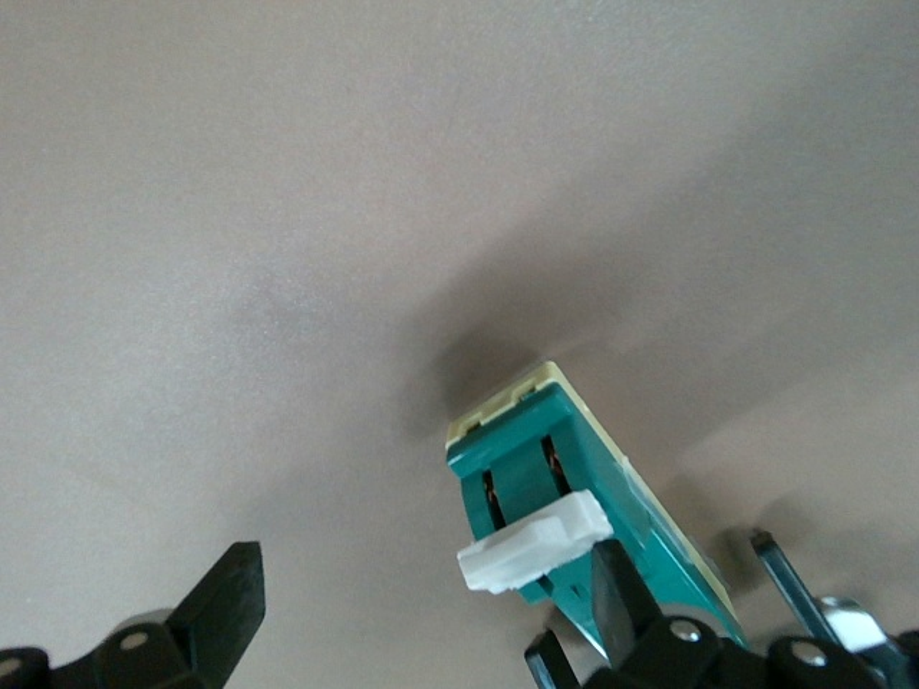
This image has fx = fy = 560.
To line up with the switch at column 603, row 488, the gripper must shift right.
